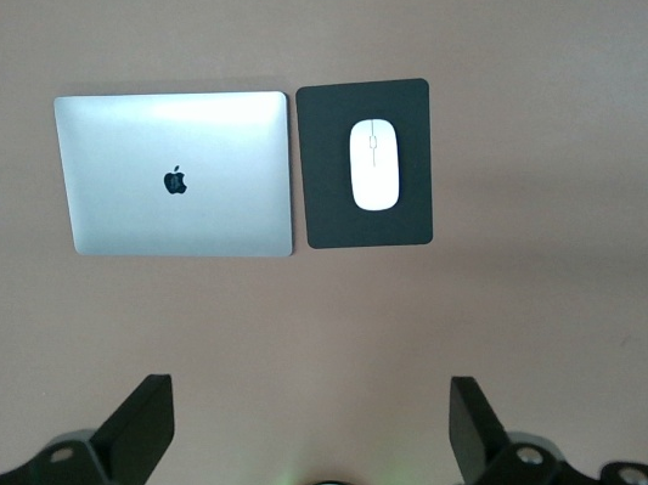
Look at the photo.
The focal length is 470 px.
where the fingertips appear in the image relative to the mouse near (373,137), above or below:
below
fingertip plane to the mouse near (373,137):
0.422 m
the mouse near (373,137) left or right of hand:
right
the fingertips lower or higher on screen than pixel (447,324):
lower
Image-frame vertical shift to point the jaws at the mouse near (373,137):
up
